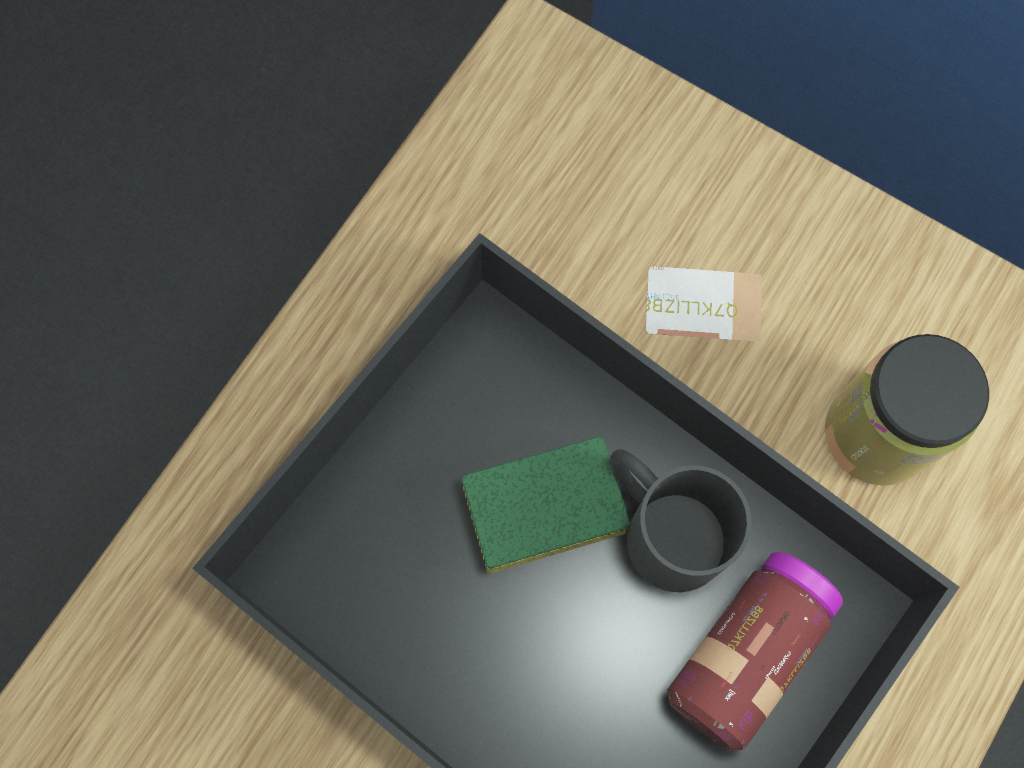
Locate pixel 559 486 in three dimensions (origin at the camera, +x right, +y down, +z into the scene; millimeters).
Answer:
(33, 71, 876)

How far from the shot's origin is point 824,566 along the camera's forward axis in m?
0.893

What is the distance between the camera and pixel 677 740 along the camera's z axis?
0.860 m

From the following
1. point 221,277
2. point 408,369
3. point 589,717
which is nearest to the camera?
point 589,717

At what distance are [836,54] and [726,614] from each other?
57.4cm

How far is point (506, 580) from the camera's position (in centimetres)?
88.9

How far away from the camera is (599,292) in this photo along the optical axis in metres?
0.952

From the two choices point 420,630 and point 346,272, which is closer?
point 420,630

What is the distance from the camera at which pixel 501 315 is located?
0.943m

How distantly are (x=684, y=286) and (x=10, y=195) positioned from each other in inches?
43.74

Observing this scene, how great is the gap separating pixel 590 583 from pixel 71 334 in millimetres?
1003

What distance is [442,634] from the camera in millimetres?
878

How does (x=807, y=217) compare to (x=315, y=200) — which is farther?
(x=315, y=200)

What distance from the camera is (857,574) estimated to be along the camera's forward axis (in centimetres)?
89.2

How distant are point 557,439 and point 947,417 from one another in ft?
0.891

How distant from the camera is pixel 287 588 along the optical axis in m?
0.886

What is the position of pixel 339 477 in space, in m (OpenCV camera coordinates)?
(-0.125, 0.068, 0.908)
